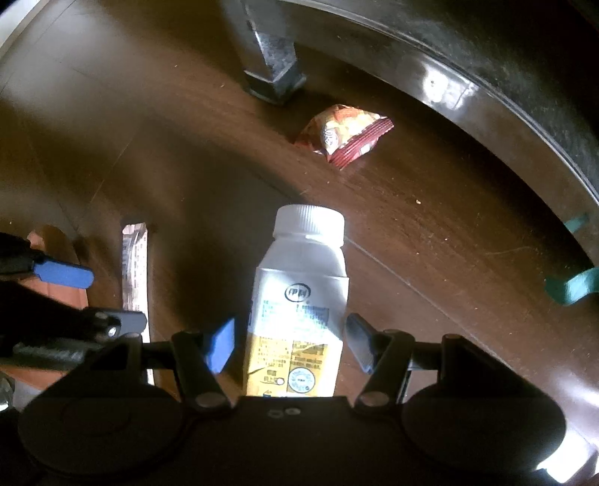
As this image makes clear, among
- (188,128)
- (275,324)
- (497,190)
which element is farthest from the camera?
(188,128)

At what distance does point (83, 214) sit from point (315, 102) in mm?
236

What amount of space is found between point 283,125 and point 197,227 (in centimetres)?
9.9

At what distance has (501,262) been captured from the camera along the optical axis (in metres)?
0.17

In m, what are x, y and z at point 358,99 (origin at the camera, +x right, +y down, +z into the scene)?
(0.050, -0.118, 0.185)

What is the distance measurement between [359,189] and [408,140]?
55 millimetres

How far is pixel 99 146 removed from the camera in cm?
22.0

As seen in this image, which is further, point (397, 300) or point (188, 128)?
point (188, 128)

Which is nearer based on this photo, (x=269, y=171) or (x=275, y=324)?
(x=275, y=324)

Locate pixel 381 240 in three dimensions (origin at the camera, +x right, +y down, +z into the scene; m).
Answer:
(0.060, -0.010, 0.180)

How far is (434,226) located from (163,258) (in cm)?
20.1

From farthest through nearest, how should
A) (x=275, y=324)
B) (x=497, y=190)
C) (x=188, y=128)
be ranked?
(x=188, y=128)
(x=497, y=190)
(x=275, y=324)

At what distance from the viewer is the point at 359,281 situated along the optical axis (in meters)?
0.18

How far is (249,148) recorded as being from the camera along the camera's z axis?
196 millimetres

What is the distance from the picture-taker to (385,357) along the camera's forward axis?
0.07 meters

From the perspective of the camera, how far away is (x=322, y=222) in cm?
12.5

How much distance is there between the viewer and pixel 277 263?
0.394 ft

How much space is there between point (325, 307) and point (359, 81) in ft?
0.58

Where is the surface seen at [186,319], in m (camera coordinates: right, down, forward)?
(-0.079, 0.048, 0.197)

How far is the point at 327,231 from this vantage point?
12.5 centimetres

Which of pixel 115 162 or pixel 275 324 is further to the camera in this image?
pixel 115 162

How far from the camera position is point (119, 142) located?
0.707 feet

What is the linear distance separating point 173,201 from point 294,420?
19.5 cm
